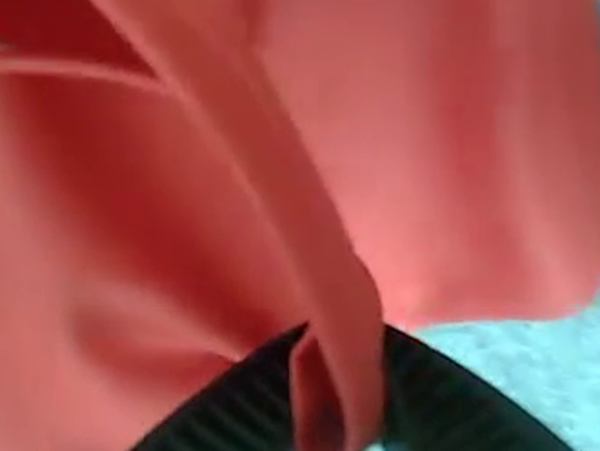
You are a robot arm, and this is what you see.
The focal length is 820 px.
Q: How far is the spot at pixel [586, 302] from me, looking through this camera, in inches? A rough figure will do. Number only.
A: 7
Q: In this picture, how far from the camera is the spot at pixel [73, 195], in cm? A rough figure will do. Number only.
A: 16
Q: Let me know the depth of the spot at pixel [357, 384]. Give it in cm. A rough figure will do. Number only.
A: 12
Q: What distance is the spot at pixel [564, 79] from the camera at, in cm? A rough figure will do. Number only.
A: 16
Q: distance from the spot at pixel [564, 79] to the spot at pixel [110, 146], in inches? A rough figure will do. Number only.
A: 3
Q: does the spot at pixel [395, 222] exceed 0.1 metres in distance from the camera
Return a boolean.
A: True
